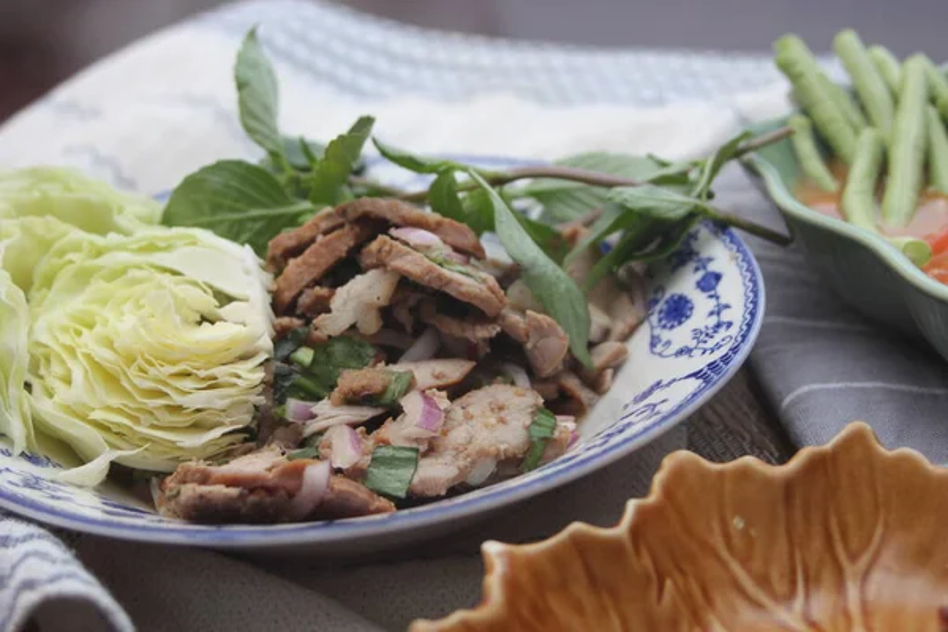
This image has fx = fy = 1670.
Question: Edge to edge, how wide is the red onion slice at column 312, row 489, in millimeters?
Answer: 7 mm

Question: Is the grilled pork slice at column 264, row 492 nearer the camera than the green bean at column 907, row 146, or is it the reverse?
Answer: the grilled pork slice

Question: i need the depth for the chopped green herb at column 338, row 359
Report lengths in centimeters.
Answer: 48.7 cm

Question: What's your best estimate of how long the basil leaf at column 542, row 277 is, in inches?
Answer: 2.7 in

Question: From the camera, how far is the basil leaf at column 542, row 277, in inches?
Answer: 19.6 in

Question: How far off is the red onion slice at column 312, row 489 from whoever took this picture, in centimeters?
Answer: 42.7 cm

